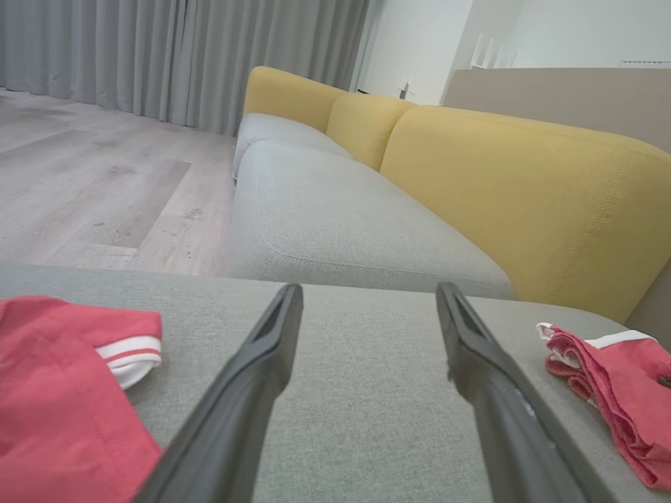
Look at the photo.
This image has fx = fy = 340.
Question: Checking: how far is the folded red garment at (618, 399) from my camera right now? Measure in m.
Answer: 0.237 m, roughly.

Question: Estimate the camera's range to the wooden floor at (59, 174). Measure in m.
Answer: Close to 1.461 m.

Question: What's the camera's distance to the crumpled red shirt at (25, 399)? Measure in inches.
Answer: Looks like 6.4 in.

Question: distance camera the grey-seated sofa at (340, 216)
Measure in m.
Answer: Its depth is about 0.680 m.

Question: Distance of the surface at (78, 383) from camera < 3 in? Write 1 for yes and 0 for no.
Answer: 0

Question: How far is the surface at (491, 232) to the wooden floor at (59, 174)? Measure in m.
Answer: Best guess: 1.657 m.

